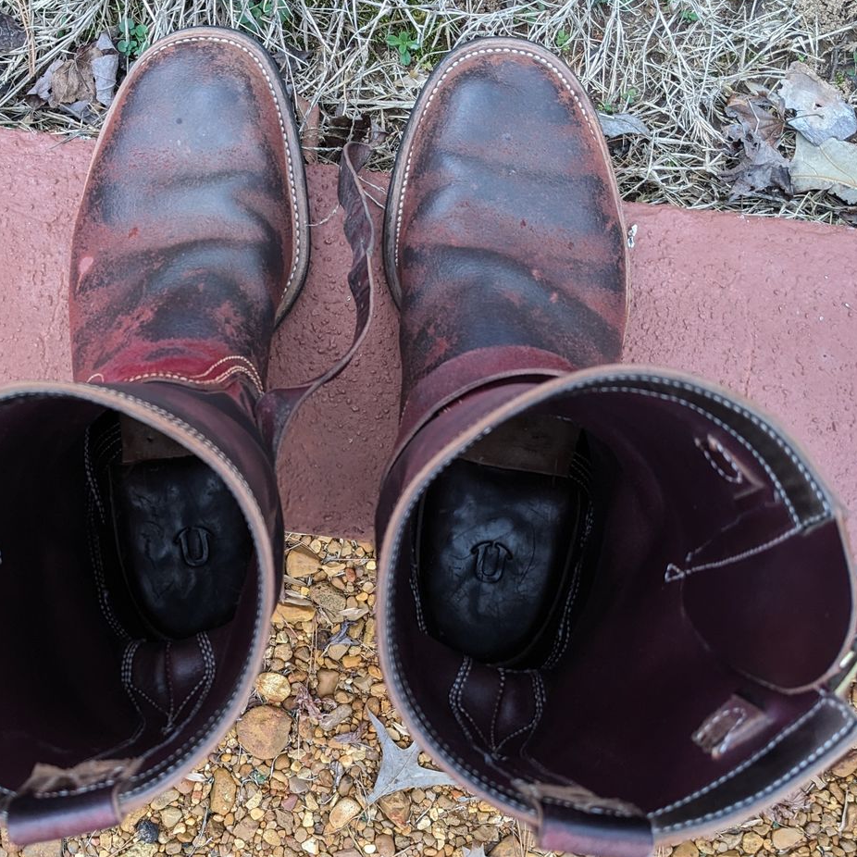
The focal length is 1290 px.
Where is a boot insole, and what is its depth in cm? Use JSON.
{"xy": [497, 559], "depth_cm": 53.2}
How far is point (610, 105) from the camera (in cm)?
63.3
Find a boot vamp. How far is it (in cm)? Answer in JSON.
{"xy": [184, 216], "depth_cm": 56.7}
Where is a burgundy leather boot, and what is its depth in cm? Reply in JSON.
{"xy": [99, 483], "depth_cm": 53.0}
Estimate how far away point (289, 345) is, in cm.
59.4
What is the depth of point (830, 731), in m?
0.404
